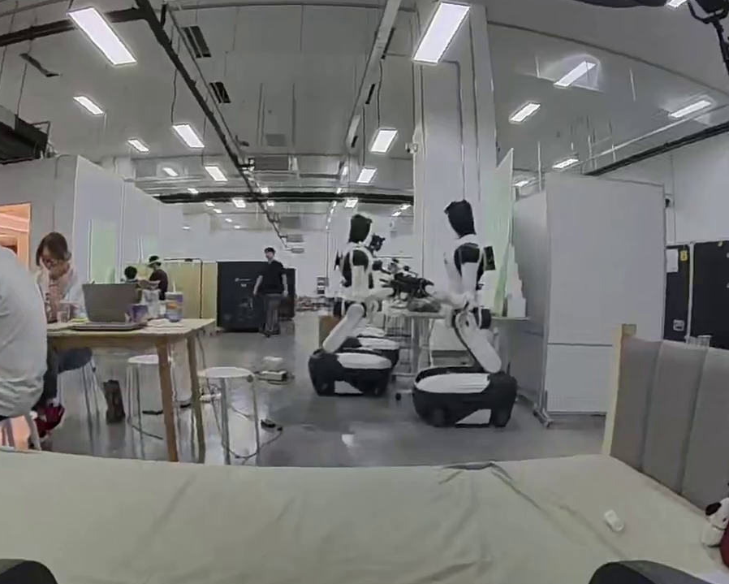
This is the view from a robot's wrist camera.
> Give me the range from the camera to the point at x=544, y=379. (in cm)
Depth: 312.2 cm.
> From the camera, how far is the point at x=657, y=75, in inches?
Estimated at 257.4 in.
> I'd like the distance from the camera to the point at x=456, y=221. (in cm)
Close to 317.1 cm.
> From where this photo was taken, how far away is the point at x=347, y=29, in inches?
Roughly 251.9 in from the viewpoint.
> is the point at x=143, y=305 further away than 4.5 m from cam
no
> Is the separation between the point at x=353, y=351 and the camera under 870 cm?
yes
